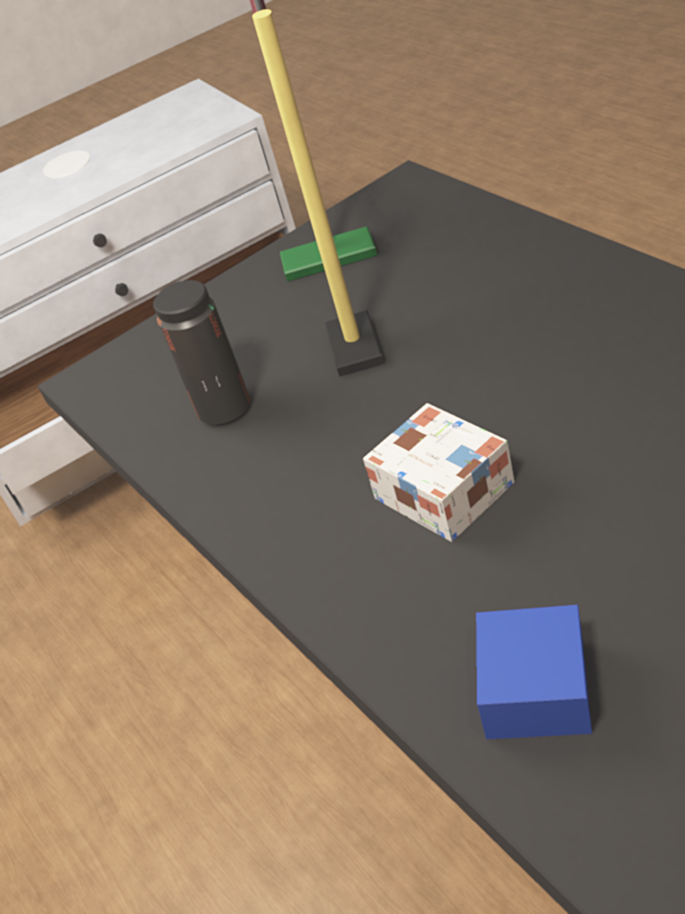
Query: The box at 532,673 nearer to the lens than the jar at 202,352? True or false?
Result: True
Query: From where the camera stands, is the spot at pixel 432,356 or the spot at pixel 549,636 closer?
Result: The spot at pixel 549,636
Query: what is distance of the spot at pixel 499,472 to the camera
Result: 98.3 cm
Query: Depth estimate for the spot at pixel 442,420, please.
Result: 100.9 cm
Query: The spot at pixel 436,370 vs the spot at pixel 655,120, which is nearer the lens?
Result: The spot at pixel 436,370
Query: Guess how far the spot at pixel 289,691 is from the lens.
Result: 190.0 cm
